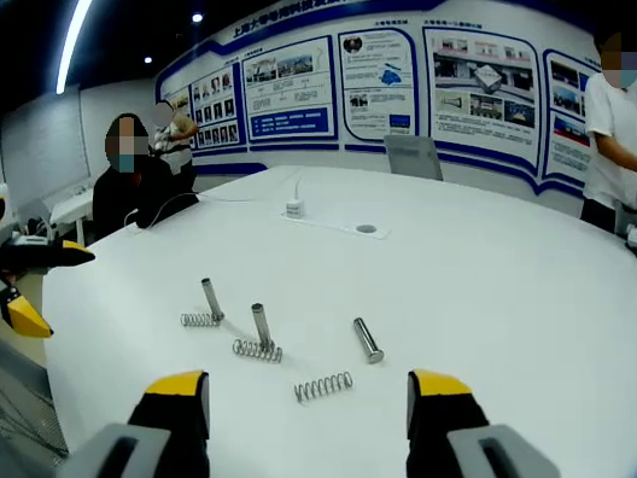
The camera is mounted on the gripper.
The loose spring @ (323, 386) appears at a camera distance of 0.21 m.
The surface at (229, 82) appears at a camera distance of 2.59 m.
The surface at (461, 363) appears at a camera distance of 0.21 m.
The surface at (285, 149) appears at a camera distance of 2.66 m.
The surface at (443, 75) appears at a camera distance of 1.52 m.
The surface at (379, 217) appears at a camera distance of 0.57 m.
